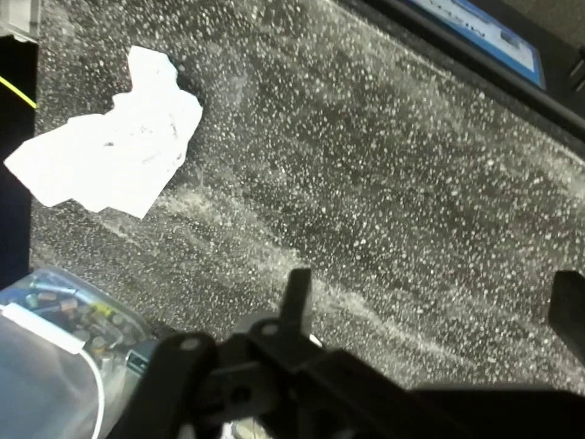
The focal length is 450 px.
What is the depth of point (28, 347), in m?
0.415
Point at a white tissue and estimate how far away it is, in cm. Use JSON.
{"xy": [103, 162], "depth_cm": 30.2}
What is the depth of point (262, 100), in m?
0.314
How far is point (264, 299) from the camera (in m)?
0.421
